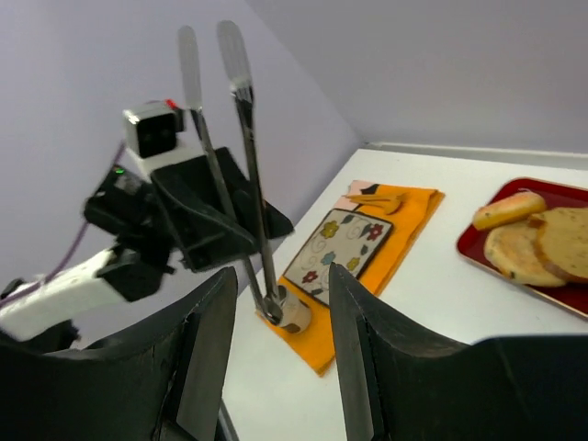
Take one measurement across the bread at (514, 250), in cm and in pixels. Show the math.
Physical span ≈ 8.5 cm
Opposite edges: (501, 227), (534, 285)
Span in the image = √((534 − 501)² + (285 − 227)²) = 67 px
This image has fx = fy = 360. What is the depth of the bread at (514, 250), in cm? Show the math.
Depth = focal length × physical span / span in the image = 360 × 8.5 / 67 = 45.7 cm
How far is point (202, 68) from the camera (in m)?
0.833
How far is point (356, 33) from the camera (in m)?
0.686
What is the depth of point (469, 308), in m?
0.519
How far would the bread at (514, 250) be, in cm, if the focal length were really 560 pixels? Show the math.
Depth = focal length × physical span / span in the image = 560 × 8.5 / 67 = 71.0 cm
